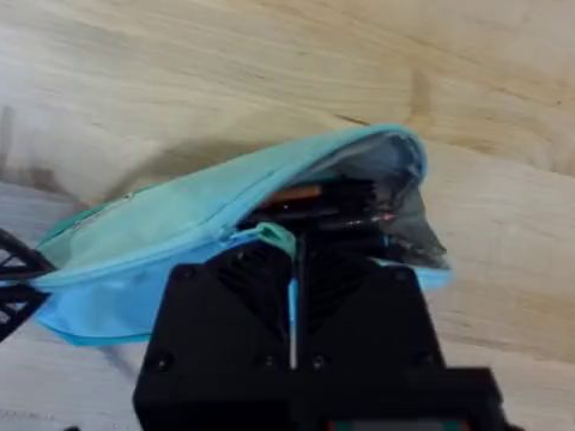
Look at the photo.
[request] Can you tell if the surface at (26, 223) is closer to the camera than the bag seen at (224, 216)? Write 1 for yes and 0 for no.
[reply] 0
[request] Estimate how far from the lens the surface at (165, 143) is.
[reply] Approximately 280 mm.
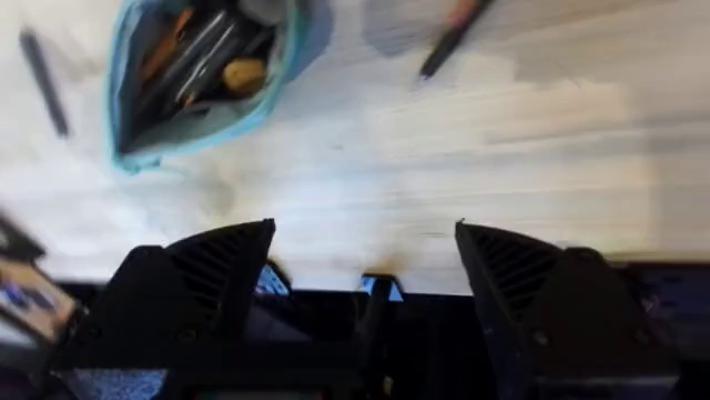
[request] Can you tell if the surface at (475, 75) is closer to the camera than the surface at (41, 91)? Write 1 for yes and 0 for no.
[reply] 1
[request] Estimate how far from the lens the open bag seen at (200, 77) is.
[reply] Approximately 329 mm.
